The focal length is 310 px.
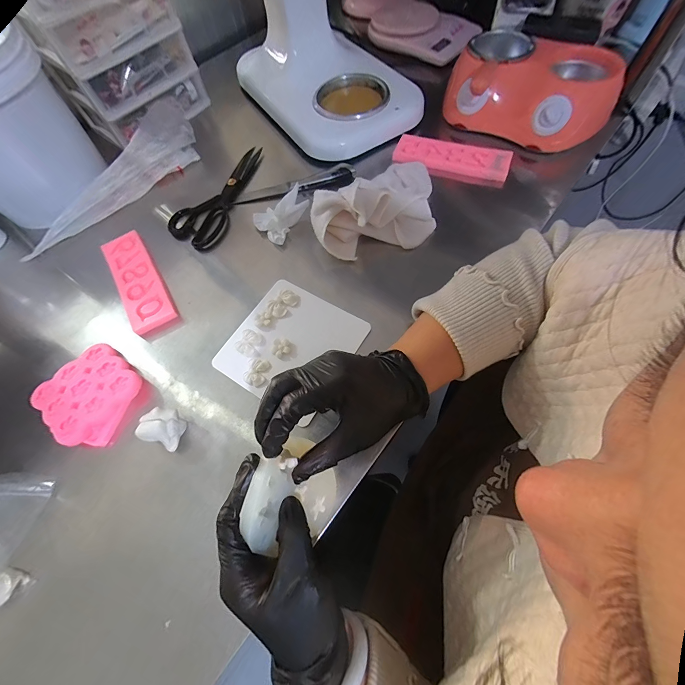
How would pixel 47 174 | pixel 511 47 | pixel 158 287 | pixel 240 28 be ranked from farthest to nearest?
1. pixel 240 28
2. pixel 511 47
3. pixel 47 174
4. pixel 158 287

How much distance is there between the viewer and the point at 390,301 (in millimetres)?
837

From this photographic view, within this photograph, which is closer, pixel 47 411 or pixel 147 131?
pixel 47 411

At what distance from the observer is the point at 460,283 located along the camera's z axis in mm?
320

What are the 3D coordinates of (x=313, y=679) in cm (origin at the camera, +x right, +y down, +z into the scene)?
(-2.0, 22.7, 21.4)

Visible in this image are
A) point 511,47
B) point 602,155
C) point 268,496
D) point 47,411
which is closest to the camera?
point 268,496

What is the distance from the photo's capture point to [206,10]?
0.684 metres

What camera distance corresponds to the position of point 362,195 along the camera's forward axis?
16.63 inches

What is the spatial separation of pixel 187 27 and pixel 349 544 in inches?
42.16

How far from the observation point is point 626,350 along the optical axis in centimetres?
23.4

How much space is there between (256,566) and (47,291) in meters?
0.613

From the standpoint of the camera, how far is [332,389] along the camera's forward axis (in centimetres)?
23.9

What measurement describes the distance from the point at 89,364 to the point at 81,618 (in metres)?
0.243

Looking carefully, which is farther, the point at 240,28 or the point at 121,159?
the point at 240,28

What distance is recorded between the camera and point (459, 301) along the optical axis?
30.6 cm

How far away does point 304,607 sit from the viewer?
0.703 ft

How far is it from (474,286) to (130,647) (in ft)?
1.456

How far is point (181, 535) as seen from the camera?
11.98 inches

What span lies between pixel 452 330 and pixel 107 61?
0.650m

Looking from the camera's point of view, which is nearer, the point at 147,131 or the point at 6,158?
the point at 6,158

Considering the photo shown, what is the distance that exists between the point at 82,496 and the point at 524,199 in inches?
30.01

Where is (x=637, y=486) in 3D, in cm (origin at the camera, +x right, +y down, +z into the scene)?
(6.9, 3.4, 7.5)

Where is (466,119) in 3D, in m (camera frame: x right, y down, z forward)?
(0.200, -0.358, 0.502)
